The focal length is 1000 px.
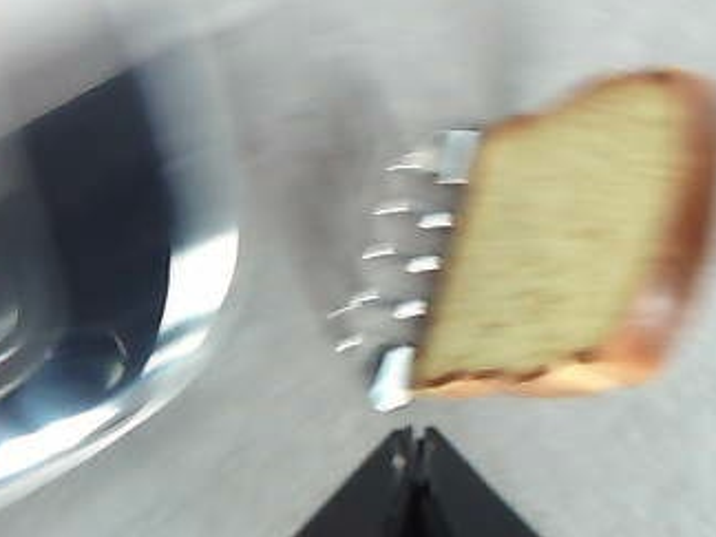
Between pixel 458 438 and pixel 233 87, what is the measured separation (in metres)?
0.164

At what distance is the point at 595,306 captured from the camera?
294 mm

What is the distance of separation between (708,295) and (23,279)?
0.314 meters

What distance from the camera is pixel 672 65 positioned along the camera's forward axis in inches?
17.18

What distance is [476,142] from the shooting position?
1.333 feet

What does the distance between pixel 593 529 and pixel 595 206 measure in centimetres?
15.6

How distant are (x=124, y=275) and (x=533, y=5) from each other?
0.923 feet

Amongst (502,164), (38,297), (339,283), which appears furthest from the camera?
(339,283)

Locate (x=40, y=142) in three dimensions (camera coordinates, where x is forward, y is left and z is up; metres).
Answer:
(0.200, 0.062, 0.025)

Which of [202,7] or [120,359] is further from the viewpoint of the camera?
[202,7]

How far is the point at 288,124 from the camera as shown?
39.6 cm

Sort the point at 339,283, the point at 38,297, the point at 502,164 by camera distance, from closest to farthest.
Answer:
1. the point at 38,297
2. the point at 502,164
3. the point at 339,283

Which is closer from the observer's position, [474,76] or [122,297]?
[122,297]

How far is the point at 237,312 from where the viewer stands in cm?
38.3

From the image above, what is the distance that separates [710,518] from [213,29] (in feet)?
0.929

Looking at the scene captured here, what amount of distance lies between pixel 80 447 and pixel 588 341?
153 mm

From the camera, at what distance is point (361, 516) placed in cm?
10.4

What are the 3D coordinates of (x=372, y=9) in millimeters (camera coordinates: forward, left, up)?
(410, -6, 106)

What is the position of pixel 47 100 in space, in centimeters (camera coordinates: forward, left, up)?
(20.1, 6.1, 3.3)

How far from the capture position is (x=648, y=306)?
277mm

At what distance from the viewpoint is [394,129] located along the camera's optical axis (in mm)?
405

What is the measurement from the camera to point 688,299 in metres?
0.277
